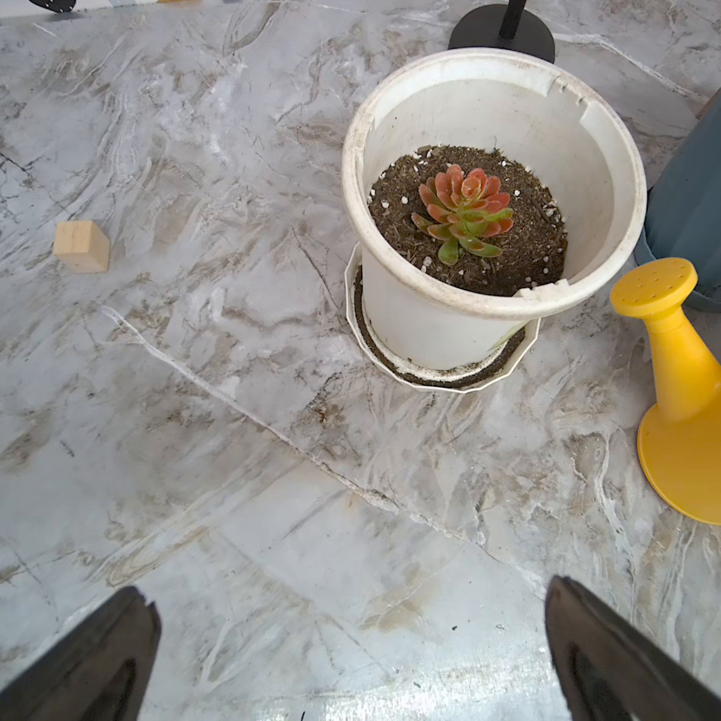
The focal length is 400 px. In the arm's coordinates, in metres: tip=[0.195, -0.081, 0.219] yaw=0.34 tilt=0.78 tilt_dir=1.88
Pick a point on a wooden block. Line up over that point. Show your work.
Wooden block: pixel (79, 238)
Where the gripper would land: (342, 544)
Gap right in the picture ~ -0.219 m
Gap up in the picture ~ 0.224 m
Picture right, in the arm's axes = (cos(yaw), sin(yaw)) = (cos(0.34), sin(0.34)) = (0.943, 0.333)
Picture up, in the arm's axes = (-sin(yaw), cos(yaw)) = (-0.333, 0.943)
Move = gap right * picture right + gap up * picture up = -0.219 * (0.943, 0.333) + 0.224 * (-0.333, 0.943) = (-0.281, 0.138) m
New position = tip + move = (0.195, -0.081) + (-0.281, 0.138) = (-0.086, 0.057) m
Length of the move = sqrt((-0.281)**2 + 0.138**2) = 0.313 m
Lined up to begin with (within 0.02 m)? 0.313 >= 0.02, so no
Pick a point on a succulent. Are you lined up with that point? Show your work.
Succulent: pixel (463, 201)
Where the gripper would land: (342, 544)
Gap right in the picture ~ 0.072 m
Gap up in the picture ~ 0.190 m
Picture right, in the arm's axes = (cos(yaw), sin(yaw)) = (cos(0.34), sin(0.34)) = (0.943, 0.333)
Picture up, in the arm's axes = (-sin(yaw), cos(yaw)) = (-0.333, 0.943)
Move = gap right * picture right + gap up * picture up = 0.072 * (0.943, 0.333) + 0.190 * (-0.333, 0.943) = (0.005, 0.203) m
New position = tip + move = (0.195, -0.081) + (0.005, 0.203) = (0.200, 0.122) m
Length of the move = sqrt(0.005**2 + 0.203**2) = 0.203 m
Lined up (within 0.02 m)? 0.203 >= 0.02, so no
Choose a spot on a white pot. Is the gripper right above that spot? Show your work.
White pot: pixel (487, 98)
Where the gripper would land: (342, 544)
Gap right in the picture ~ 0.089 m
Gap up in the picture ~ 0.253 m
Picture right, in the arm's axes = (cos(yaw), sin(yaw)) = (cos(0.34), sin(0.34)) = (0.943, 0.333)
Picture up, in the arm's axes = (-sin(yaw), cos(yaw)) = (-0.333, 0.943)
Move = gap right * picture right + gap up * picture up = 0.089 * (0.943, 0.333) + 0.253 * (-0.333, 0.943) = (0.000, 0.268) m
New position = tip + move = (0.195, -0.081) + (0.000, 0.268) = (0.195, 0.187) m
Length of the move = sqrt(0.000**2 + 0.268**2) = 0.268 m
Lined up (within 0.02 m)? 0.268 >= 0.02, so no
